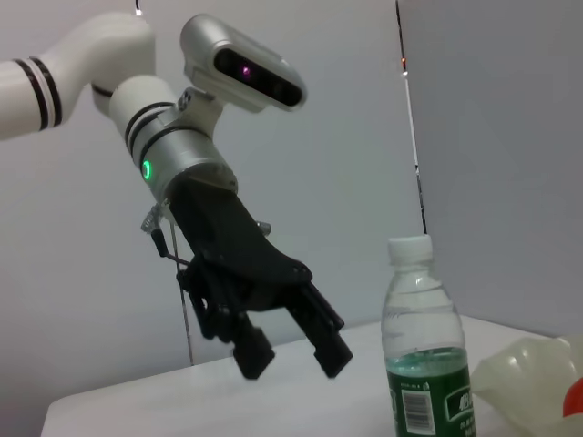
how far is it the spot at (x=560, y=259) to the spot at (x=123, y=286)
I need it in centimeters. 58.1 cm
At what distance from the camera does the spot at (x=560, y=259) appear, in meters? 0.675 m
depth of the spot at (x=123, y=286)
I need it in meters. 0.792 m
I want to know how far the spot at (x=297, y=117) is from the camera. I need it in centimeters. 86.2 cm
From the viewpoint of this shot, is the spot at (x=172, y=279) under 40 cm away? no
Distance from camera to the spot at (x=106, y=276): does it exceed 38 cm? yes
